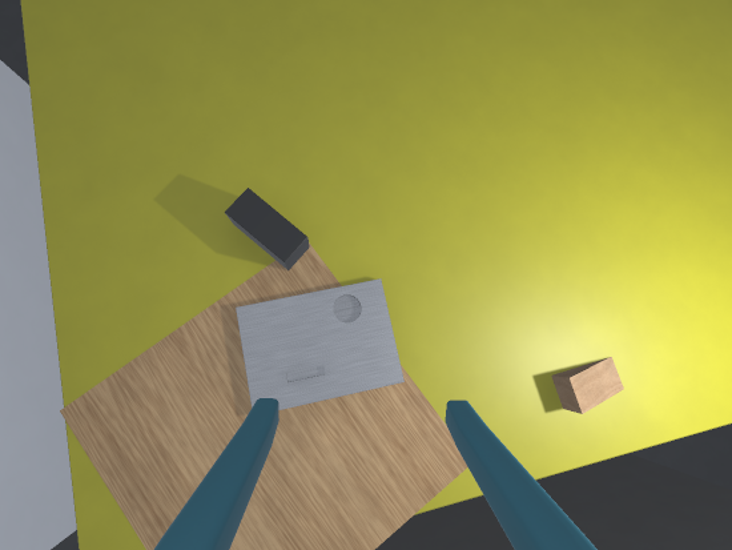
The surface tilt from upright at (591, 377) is 68 deg.
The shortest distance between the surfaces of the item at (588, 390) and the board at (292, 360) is 19.0 cm.
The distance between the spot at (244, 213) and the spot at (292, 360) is 18.1 cm.
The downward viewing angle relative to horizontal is 78 deg.
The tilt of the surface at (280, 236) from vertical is 90 deg.
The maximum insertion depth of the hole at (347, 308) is 0.7 cm.
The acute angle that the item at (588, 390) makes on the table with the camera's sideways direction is 16 deg.
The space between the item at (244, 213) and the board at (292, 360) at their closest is 3.4 cm.
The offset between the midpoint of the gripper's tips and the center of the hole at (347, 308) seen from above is 7.2 cm.
